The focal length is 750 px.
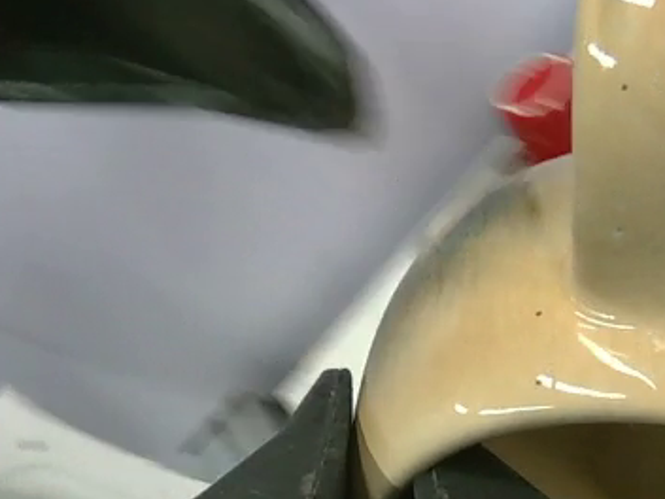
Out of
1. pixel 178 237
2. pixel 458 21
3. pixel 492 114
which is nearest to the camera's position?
pixel 178 237

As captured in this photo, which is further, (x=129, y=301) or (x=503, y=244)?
(x=129, y=301)

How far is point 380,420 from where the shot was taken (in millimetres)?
103

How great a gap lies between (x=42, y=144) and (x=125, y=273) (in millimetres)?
137

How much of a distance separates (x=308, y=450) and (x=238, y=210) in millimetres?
641

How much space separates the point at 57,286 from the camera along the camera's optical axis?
67.9cm

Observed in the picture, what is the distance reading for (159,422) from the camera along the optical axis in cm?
78.1

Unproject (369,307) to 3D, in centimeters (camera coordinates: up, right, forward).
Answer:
(-5.9, 3.8, 75.1)

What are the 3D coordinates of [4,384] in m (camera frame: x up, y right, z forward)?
(-0.123, -0.297, 0.692)

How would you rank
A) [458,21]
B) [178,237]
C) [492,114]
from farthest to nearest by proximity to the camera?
[492,114] > [458,21] > [178,237]

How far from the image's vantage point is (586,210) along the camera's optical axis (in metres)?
0.08

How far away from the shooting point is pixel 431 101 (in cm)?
78.4

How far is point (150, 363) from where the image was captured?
0.75 metres

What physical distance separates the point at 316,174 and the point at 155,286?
19.0 cm

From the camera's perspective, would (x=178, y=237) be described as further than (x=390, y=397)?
Yes

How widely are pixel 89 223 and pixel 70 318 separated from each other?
9.2cm

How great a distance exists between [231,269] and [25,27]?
0.63m

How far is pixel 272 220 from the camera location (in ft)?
2.47

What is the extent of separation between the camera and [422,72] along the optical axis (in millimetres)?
767

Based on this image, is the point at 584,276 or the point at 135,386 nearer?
the point at 584,276

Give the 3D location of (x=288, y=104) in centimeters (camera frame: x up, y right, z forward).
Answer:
(1.9, -0.6, 10.3)

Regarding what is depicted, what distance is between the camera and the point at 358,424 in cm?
11.0

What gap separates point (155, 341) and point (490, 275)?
2.226 ft
